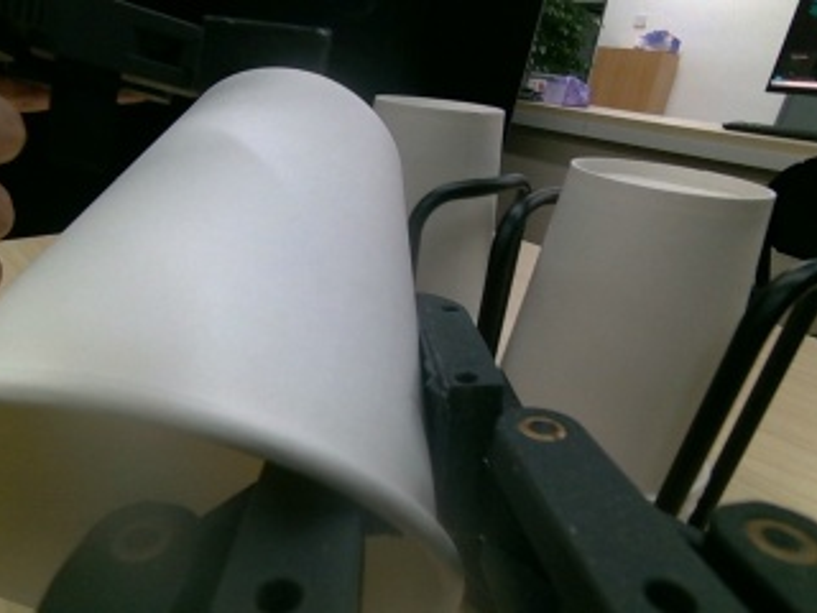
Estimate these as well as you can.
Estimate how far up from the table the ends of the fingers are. 12.0 cm
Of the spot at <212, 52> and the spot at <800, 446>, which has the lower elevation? The spot at <800, 446>
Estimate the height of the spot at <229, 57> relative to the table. 16.6 cm
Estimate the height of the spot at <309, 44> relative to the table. 17.2 cm
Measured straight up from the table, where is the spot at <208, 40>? 17.0 cm
